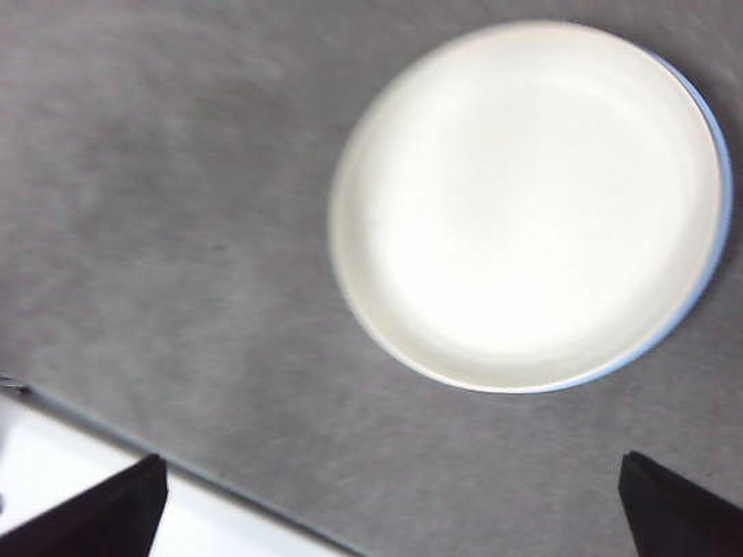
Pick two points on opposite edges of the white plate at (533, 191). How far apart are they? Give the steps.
Physical size ~ 21.8 cm
Opposite edges: (331, 206), (730, 206)
Size in pixels = 730 - 331 = 399 px
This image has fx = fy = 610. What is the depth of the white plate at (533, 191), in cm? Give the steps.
Depth = focal length * physical size / size in pixels = 610 * 21.8 / 399 = 33.3 cm
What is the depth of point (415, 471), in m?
0.36
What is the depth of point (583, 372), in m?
0.31
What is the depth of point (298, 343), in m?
0.41
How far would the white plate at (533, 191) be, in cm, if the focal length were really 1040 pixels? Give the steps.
Depth = focal length * physical size / size in pixels = 1040 * 21.8 / 399 = 56.8 cm
